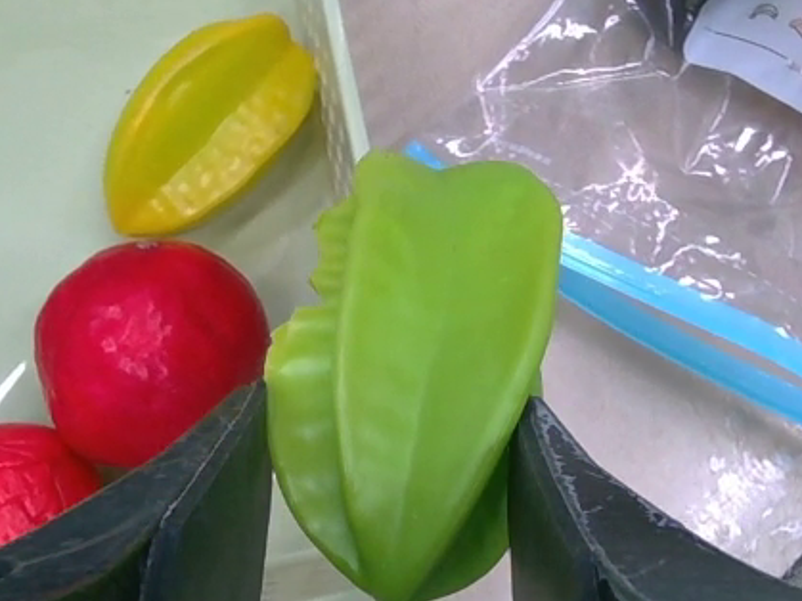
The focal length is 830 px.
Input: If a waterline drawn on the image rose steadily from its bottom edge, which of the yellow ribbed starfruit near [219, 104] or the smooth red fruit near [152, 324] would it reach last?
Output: the yellow ribbed starfruit
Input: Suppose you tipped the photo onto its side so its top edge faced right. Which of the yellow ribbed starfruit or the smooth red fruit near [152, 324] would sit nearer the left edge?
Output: the smooth red fruit
